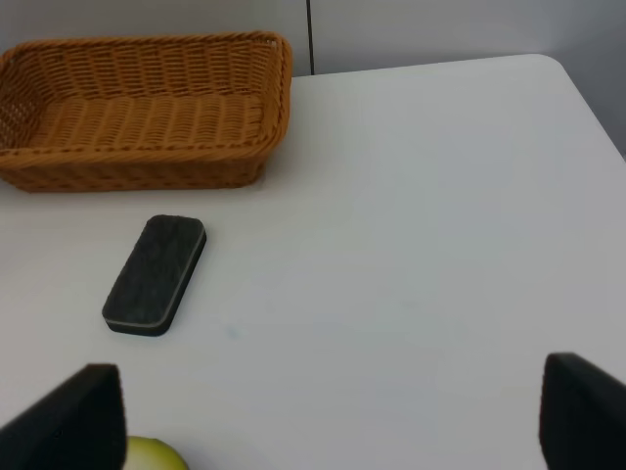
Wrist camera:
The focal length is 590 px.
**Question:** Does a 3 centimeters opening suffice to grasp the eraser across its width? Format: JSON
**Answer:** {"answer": false}

